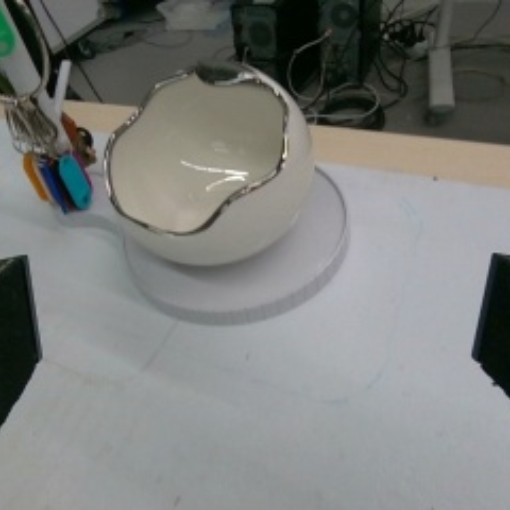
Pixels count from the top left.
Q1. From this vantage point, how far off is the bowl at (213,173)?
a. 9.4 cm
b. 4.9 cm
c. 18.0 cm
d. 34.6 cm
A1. d. 34.6 cm

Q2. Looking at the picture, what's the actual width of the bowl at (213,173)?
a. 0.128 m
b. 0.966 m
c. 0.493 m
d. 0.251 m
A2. a. 0.128 m

